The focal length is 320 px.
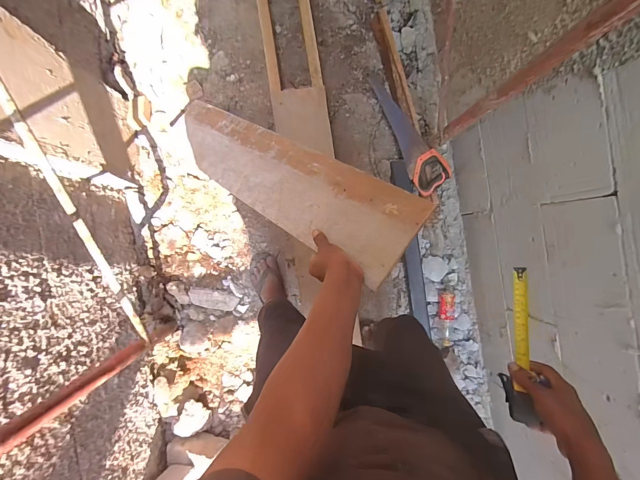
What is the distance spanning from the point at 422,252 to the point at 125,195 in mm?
1061

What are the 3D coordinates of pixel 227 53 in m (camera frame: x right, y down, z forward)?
(-0.312, -0.628, 1.080)

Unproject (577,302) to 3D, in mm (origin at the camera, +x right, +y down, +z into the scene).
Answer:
(565, 138, 705)

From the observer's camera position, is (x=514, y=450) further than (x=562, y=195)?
Yes

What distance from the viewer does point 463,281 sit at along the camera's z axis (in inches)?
46.05

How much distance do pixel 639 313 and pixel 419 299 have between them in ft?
2.057

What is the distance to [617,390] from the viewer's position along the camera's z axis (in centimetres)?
63.6

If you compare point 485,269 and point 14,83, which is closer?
point 14,83

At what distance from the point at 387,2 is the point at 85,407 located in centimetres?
151.2

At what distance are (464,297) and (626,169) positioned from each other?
70.2cm

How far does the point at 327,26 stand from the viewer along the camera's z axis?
3.576 feet

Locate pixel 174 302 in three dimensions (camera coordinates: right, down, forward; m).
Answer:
(-0.522, 0.224, 1.149)

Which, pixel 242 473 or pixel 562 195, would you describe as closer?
pixel 242 473

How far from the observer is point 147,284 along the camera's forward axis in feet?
3.714

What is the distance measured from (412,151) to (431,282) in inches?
18.58

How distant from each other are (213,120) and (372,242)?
1.980 feet

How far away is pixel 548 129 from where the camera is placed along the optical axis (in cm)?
70.6

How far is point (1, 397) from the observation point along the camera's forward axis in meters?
0.618

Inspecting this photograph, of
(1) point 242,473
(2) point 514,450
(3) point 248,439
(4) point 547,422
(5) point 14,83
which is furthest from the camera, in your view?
(2) point 514,450

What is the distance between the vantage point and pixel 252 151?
774 millimetres

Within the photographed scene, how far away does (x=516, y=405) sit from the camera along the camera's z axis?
0.491 metres

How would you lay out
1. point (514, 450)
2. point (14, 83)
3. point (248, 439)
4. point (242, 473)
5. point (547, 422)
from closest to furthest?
point (242, 473) < point (248, 439) < point (547, 422) < point (14, 83) < point (514, 450)

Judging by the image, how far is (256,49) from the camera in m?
1.084
